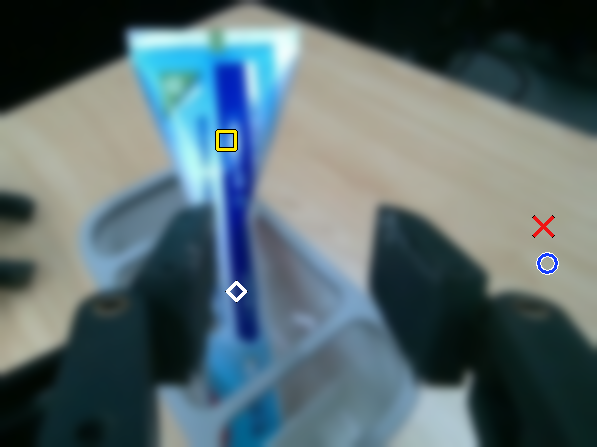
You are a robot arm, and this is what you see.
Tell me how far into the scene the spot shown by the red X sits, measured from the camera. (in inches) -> Around 12.4 inches
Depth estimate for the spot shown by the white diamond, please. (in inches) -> Around 5.9 inches
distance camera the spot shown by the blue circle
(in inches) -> Around 11.6 inches
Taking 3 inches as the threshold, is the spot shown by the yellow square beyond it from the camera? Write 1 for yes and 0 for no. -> 1
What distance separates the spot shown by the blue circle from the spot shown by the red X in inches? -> Around 1.3 inches
